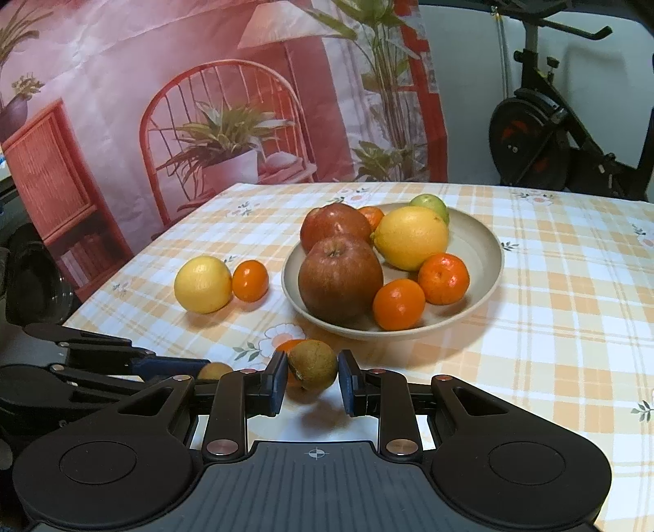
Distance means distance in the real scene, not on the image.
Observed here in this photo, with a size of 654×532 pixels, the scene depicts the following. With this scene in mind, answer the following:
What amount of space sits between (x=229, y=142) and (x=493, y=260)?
0.640 m

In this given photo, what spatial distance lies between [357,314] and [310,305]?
35 mm

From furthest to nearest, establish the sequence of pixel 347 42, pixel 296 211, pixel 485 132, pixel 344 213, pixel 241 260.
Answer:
pixel 485 132
pixel 347 42
pixel 296 211
pixel 241 260
pixel 344 213

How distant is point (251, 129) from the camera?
2.158 feet

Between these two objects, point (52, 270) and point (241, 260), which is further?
point (52, 270)

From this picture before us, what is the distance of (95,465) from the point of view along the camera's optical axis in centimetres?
4.1

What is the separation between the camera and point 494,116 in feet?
3.404

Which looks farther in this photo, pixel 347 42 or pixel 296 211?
pixel 347 42

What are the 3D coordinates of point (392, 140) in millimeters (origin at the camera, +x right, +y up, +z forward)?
(239, 438, 825)

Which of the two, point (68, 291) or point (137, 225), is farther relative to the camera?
point (68, 291)

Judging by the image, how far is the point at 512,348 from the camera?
17.4 centimetres

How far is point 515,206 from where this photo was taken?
0.314 meters

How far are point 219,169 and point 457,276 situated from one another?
0.639 m

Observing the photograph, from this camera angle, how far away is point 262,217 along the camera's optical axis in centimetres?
46.2

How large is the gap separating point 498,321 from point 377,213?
0.166 metres

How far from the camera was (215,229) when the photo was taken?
1.557 ft

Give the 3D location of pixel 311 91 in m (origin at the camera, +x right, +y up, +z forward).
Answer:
(-0.005, 0.500, 0.667)

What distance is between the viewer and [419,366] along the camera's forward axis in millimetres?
189

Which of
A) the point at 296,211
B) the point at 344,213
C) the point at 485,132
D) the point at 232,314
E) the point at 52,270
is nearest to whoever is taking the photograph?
the point at 344,213

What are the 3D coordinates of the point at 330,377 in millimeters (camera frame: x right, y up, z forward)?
(8, -41, 134)

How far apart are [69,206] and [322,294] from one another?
694 millimetres

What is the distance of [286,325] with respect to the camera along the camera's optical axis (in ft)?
0.841

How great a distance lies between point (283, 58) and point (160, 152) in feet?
1.229
